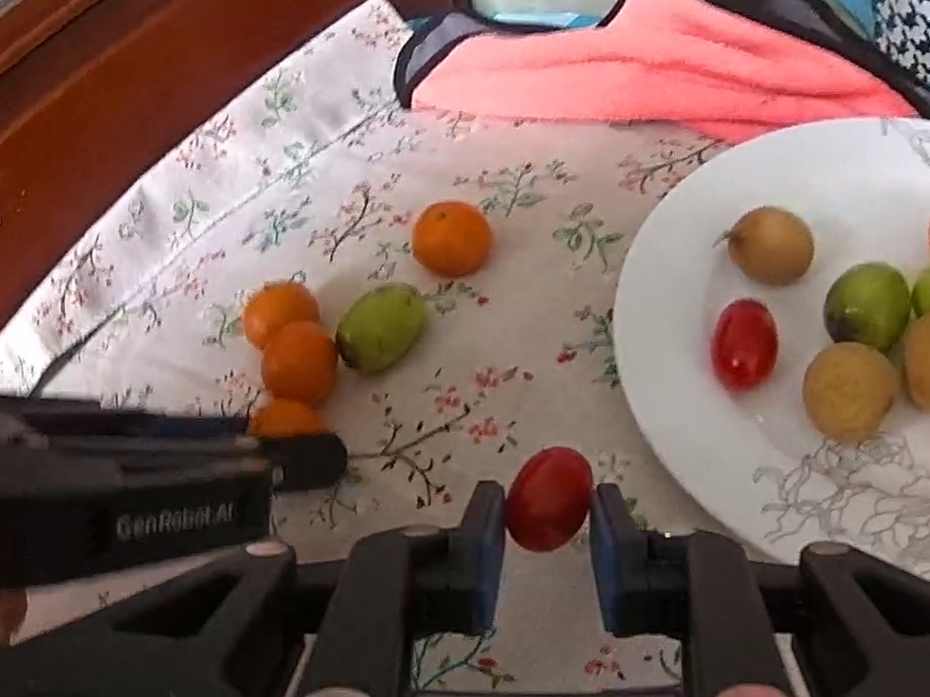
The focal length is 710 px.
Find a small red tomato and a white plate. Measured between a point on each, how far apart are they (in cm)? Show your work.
Small red tomato: at (744, 343), depth ≈ 20.7 cm
White plate: at (913, 493), depth ≈ 17.7 cm
Difference in the image plane ≈ 6.1 cm
Depth difference = 20.7 − 17.7 = 3.0 cm
Distance = √(difference in the image plane² + depth difference²) = √(6.1² + 3.0²) = 6.8 cm
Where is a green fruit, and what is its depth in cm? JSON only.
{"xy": [866, 309], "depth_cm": 19.5}
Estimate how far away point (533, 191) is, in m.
0.321
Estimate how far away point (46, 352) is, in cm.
32.7
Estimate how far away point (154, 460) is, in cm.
14.4
